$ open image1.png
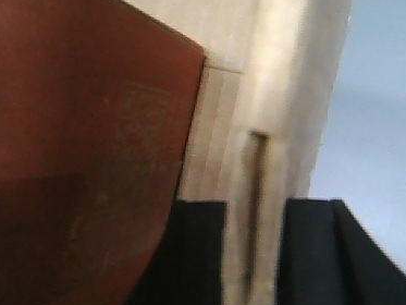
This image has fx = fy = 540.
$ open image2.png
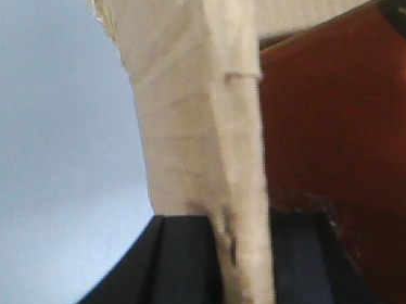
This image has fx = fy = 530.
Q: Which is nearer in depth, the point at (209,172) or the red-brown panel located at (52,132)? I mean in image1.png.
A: The red-brown panel located at (52,132)
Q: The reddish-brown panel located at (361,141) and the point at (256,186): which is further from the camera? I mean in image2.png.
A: The reddish-brown panel located at (361,141)
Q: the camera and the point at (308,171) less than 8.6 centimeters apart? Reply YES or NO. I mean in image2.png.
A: NO
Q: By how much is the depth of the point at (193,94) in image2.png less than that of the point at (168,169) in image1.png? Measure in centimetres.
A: 15.4 centimeters
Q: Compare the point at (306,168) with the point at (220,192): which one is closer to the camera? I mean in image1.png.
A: The point at (306,168)
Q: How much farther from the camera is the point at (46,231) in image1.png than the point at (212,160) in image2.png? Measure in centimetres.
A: 7.3 centimeters
